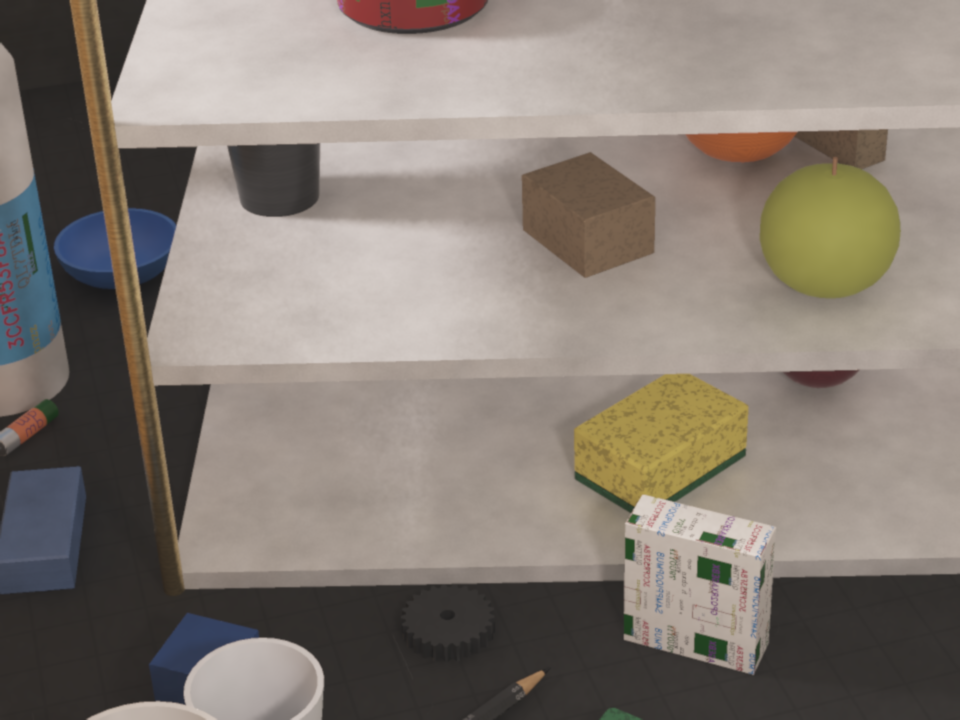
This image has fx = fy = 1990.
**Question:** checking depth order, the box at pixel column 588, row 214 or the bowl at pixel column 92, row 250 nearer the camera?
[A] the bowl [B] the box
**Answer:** [B]

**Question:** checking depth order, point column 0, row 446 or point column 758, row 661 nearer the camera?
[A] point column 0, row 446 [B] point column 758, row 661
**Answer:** [B]

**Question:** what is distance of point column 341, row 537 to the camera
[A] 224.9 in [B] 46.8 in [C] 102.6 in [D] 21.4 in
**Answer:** [B]

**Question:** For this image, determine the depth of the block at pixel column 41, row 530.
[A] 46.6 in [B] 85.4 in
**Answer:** [A]

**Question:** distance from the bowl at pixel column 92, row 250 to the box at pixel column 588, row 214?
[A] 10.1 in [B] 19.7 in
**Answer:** [B]

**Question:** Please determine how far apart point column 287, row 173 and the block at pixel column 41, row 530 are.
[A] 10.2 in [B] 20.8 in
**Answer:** [A]

